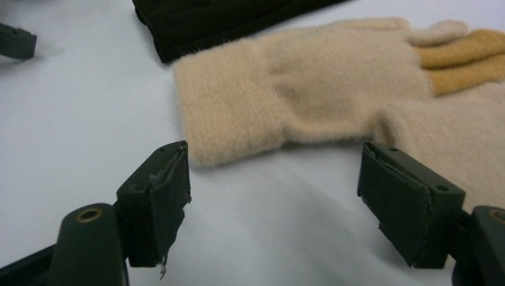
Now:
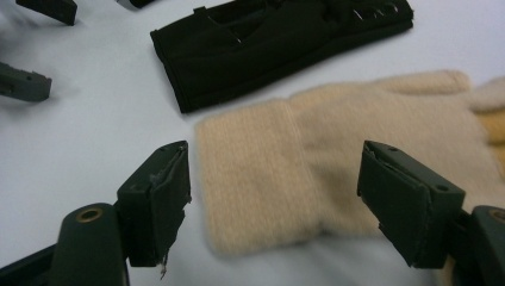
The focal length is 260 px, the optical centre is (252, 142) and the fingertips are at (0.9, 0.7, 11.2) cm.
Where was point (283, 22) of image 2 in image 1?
out of view
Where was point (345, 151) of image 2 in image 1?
[303, 71]
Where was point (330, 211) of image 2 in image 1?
[292, 120]
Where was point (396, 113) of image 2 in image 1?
[345, 41]
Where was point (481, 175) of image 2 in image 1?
[416, 91]
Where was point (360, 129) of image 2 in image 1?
[315, 52]
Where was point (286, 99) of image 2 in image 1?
[254, 38]
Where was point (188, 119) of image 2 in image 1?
[168, 68]
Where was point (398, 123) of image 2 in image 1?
[346, 47]
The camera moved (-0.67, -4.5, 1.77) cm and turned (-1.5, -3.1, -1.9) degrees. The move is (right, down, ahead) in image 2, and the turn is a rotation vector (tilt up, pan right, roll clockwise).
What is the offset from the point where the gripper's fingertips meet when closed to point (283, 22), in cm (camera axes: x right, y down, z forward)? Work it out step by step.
Match in image 1: out of view, so can't triangulate
Estimated depth ≈ 17.9 cm
Right of the camera = (x − centre x) × depth / focal length = (283 − 252) × 17.9 / 260 = 2.1 cm
Down from the camera = (y − centre y) × depth / focal length = (22 − 142) × 17.9 / 260 = -8.3 cm
From the fingertips = (right, down, depth) − fingertips = (2.1, -8.3, 17.9) − (0.9, 0.7, 11.2) = (1.2, -9.0, 6.7) cm
Between the fingers? no
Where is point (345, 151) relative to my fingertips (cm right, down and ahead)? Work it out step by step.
Match in image 1: (303, 71)
Lens distortion: small
With the camera's turn undone = (303, 71) rotated by (1.5, 3.1, 1.9) degrees = (321, 65)
Parallax in y = 65 − 151 = -86 px
Pixels from centre = 65 − 142 = -77 px
Depth = (focal length × move down − pixels from centre × move ahead) / parallax = (260 × (-4.5) − (-77) × 1.77) / (-86) = (-1170 − (-136.29)) / (-86) = -1033.71 / (-86) = 12.0 cm
Right of the camera = (x − centre x) × depth / focal length = (345 − 252) × 12.0 / 260 = 4.3 cm
Down from the camera = (y − centre y) × depth / focal length = (151 − 142) × 12.0 / 260 = 0.4 cm
From the fingertips = (right, down, depth) − fingertips = (4.3, 0.4, 12.0) − (0.9, 0.7, 11.2) = (3.4, -0.3, 0.8) cm
Between the fingers? maybe
